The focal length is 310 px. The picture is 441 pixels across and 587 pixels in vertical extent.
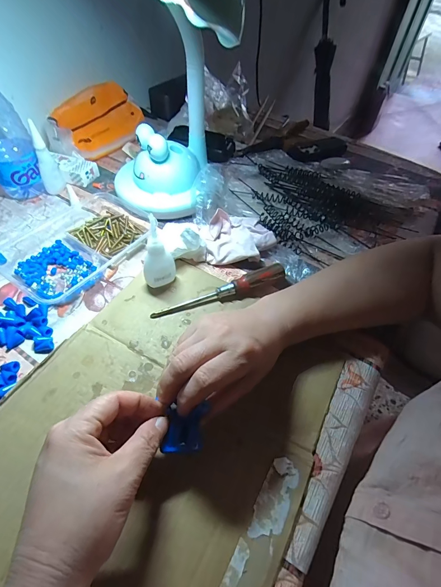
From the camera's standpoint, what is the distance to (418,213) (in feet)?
1.572

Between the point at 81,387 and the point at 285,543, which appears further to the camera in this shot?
the point at 81,387

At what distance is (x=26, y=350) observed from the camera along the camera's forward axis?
1.007ft

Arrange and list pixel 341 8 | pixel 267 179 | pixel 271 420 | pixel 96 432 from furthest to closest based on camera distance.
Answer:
pixel 341 8
pixel 267 179
pixel 271 420
pixel 96 432

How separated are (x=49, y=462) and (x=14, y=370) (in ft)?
0.480

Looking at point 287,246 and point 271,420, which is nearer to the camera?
point 271,420

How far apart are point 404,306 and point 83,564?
31.7 cm

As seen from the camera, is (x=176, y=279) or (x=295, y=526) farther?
(x=176, y=279)

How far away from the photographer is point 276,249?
1.320 feet

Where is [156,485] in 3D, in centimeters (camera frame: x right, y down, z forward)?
(-4.9, 14.6, 23.7)

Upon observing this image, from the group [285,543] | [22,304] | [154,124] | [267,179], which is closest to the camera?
[285,543]

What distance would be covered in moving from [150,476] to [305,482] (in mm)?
121

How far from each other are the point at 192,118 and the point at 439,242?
13.39 inches

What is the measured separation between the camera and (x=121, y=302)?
0.345m

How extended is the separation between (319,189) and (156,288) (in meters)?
0.313

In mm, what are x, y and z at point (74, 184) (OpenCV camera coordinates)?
(-226, -168, 483)

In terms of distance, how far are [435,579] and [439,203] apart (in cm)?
51.1

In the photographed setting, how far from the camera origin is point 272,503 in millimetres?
238

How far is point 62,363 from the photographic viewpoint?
11.63 inches

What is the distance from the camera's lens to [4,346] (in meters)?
0.308

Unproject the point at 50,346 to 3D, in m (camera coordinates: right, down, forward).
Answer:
(-0.167, 0.052, 0.308)

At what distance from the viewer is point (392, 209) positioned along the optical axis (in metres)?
0.477

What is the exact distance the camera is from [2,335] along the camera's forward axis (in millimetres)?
309
